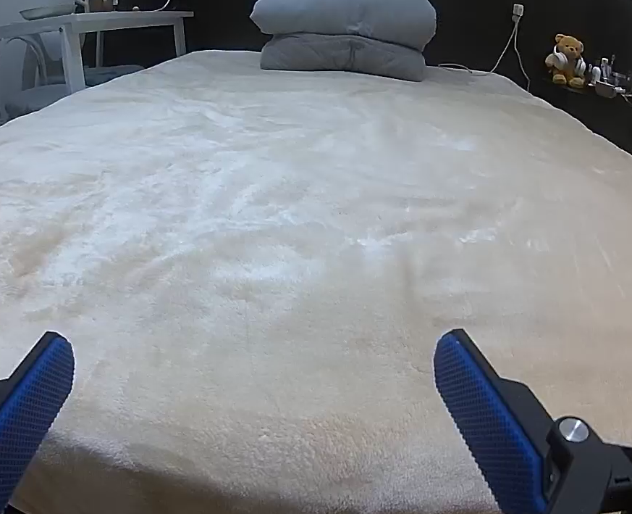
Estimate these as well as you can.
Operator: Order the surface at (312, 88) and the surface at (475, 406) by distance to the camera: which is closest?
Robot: the surface at (475, 406)
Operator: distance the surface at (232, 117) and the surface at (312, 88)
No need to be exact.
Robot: 40 cm
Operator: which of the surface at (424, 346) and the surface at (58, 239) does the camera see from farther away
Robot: the surface at (58, 239)
